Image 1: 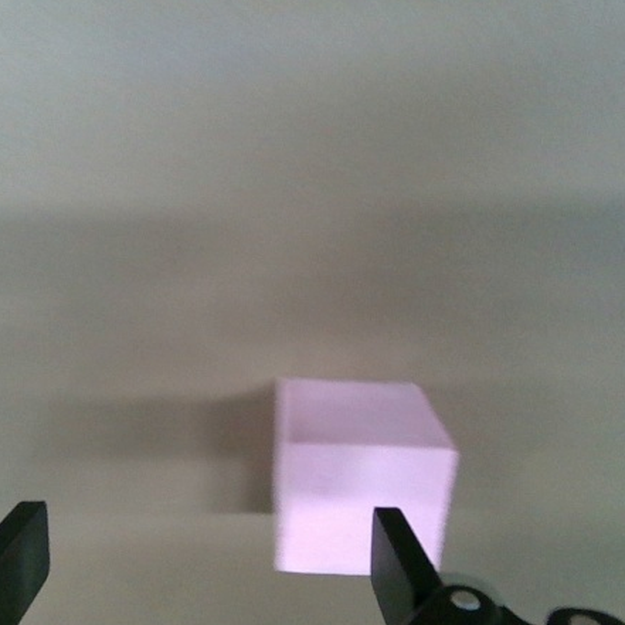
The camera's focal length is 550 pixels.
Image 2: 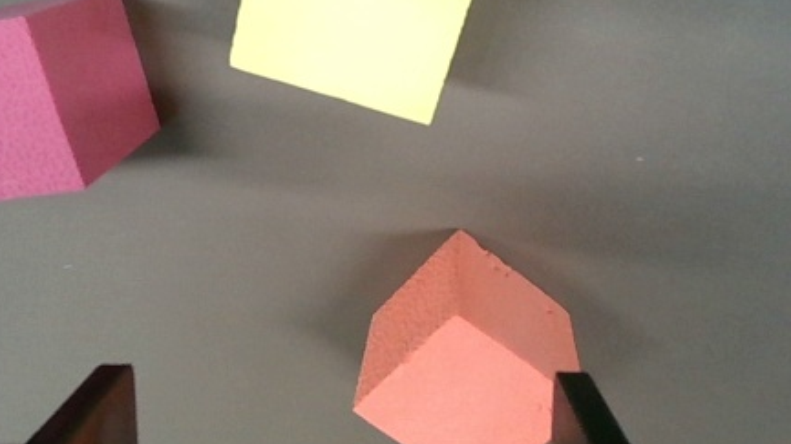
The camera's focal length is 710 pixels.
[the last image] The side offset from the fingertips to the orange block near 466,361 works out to 0.037 m right.
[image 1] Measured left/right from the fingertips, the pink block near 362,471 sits 0.053 m right.
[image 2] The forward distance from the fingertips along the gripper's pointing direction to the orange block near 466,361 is 0.080 m.
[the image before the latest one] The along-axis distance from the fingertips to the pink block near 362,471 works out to 0.038 m.
